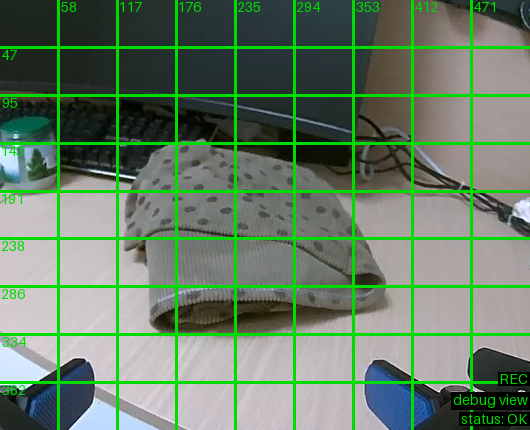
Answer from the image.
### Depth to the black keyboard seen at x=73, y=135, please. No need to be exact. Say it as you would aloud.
Fifty-three centimetres.

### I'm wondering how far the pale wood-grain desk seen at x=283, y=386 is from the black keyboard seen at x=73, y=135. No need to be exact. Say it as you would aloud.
Forty-three centimetres.

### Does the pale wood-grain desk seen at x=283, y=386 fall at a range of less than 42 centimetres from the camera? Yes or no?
Yes.

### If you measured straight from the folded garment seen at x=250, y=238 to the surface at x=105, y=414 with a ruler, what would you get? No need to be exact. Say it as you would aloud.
Seventeen centimetres.

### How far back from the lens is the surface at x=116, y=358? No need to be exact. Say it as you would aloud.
Twenty-seven centimetres.

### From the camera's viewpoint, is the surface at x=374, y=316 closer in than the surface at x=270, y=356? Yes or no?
No.

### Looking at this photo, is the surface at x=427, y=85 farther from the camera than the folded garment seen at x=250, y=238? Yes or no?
Yes.

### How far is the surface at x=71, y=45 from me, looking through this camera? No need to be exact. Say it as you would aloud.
Fifty-three centimetres.

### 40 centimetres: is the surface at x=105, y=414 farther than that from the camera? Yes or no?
No.

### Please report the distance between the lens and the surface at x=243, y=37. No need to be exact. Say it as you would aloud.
Forty-seven centimetres.

